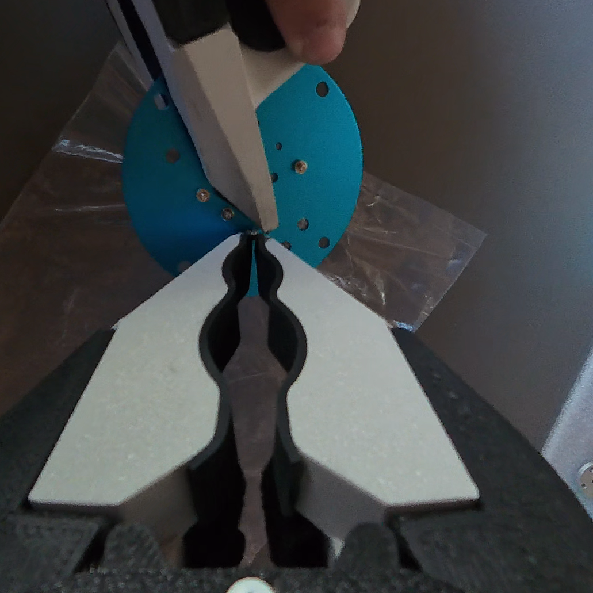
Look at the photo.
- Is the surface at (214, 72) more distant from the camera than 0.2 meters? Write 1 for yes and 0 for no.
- 0
